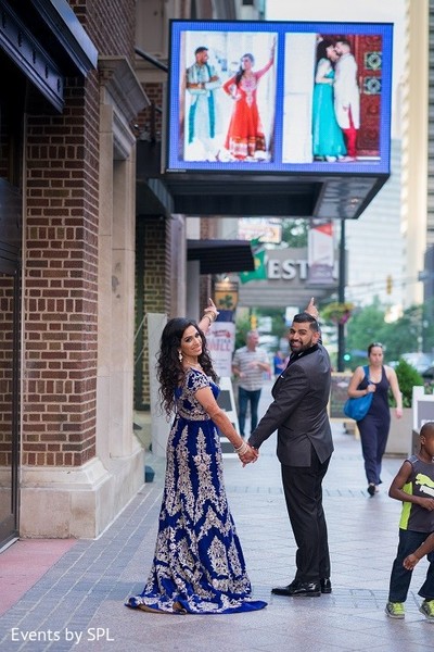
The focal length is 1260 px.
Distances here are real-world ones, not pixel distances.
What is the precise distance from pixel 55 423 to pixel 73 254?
1452 mm

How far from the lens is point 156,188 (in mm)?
17844

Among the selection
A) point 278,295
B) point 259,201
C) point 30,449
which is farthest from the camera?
point 278,295

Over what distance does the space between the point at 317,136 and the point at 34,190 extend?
21.3 ft

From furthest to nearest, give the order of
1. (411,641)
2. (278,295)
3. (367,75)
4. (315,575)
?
(278,295) → (367,75) → (315,575) → (411,641)

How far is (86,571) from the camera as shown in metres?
9.20

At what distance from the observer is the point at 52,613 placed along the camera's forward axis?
25.2 ft

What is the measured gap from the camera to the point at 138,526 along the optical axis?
1153cm

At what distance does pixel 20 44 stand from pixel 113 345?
518cm

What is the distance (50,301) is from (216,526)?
3458mm

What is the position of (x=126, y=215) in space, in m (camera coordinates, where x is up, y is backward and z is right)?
(1.23, -14.04, -1.01)

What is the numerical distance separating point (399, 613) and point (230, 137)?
9.84 m

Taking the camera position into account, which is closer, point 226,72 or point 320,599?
point 320,599

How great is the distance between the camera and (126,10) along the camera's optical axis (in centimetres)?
1415

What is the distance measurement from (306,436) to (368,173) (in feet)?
27.5

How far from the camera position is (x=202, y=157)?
54.0ft

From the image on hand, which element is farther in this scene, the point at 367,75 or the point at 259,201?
the point at 259,201

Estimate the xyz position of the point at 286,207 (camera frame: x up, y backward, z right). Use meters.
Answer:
(1.92, -20.34, 1.13)

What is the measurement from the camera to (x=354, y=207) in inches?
754

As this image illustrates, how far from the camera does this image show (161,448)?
53.2 feet

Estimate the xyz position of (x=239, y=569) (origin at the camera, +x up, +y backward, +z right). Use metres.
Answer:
(-1.57, -8.13, 0.14)

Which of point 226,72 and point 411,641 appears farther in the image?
point 226,72

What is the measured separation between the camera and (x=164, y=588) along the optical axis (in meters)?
7.96
